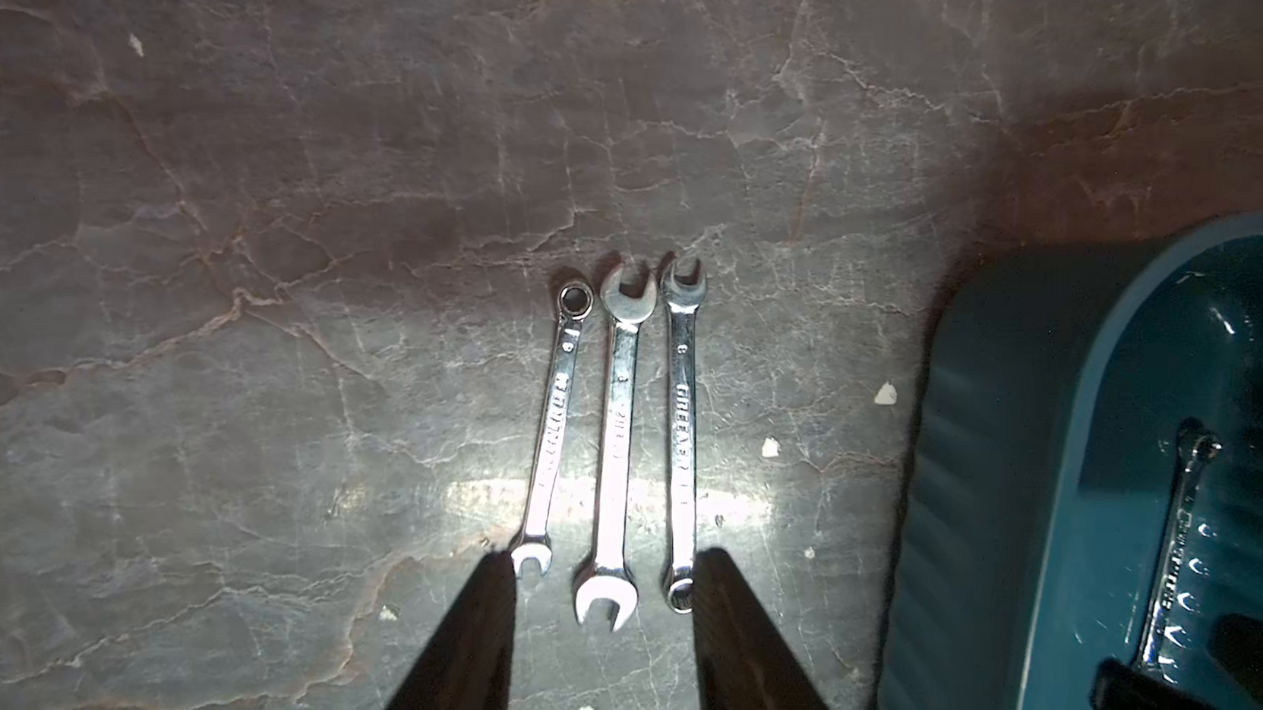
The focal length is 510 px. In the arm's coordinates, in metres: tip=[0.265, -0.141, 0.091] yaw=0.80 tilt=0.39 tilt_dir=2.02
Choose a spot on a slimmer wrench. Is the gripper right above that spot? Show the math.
Slimmer wrench: pixel (1173, 544)
Going straight down, the gripper lands at: (570, 415)
Offset right in the image ≈ 0.254 m
Offset up in the image ≈ -0.065 m
Image right, in the arm's axes = (cos(yaw), sin(yaw)) = (cos(0.80), sin(0.80)) = (0.697, 0.717)
Image up, in the arm's axes = (-sin(yaw), cos(yaw)) = (-0.717, 0.697)
Move = offset right * image right + offset up * image up = 0.254 * (0.697, 0.717) + (-0.065) * (-0.717, 0.697) = (0.224, 0.137) m
Target = tip + move = (0.265, -0.141) + (0.224, 0.137) = (0.489, -0.004) m
Distance to move = sqrt(0.224^2 + 0.137^2) = 0.263 m
Lined up (within 0.02 m)? 0.263 >= 0.02, so no
